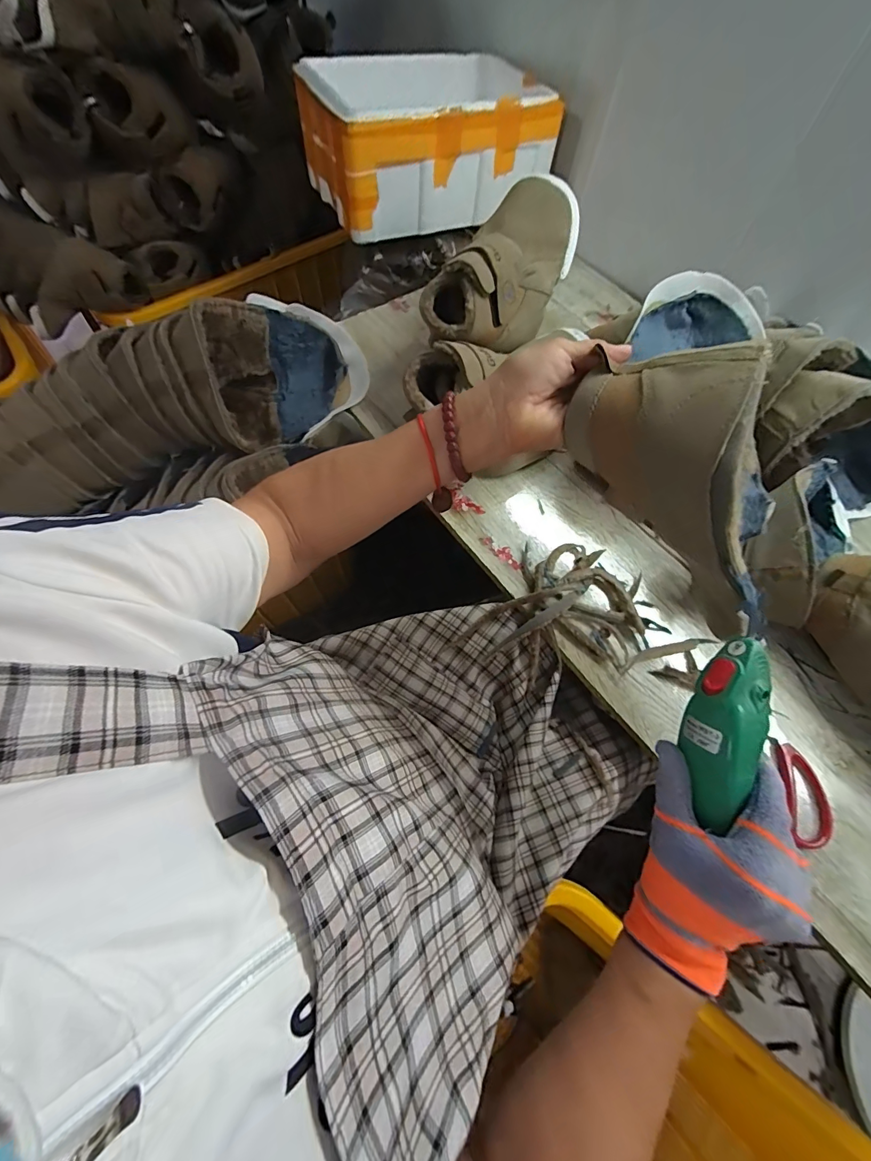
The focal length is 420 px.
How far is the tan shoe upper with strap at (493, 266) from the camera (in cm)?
56.7
